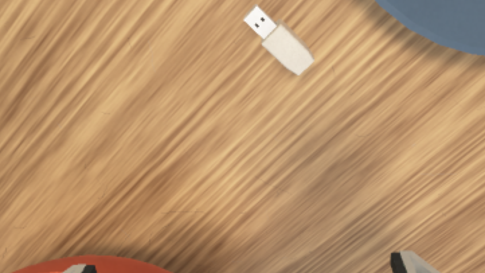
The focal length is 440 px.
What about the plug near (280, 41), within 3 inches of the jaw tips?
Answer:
No.
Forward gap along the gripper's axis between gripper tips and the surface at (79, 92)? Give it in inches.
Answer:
4.1
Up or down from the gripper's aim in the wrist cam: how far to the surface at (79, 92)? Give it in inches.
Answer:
0.4 up
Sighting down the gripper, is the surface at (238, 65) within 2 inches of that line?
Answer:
Yes.
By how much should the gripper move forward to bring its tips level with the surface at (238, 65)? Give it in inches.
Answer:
4.2
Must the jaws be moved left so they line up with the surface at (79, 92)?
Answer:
Yes.
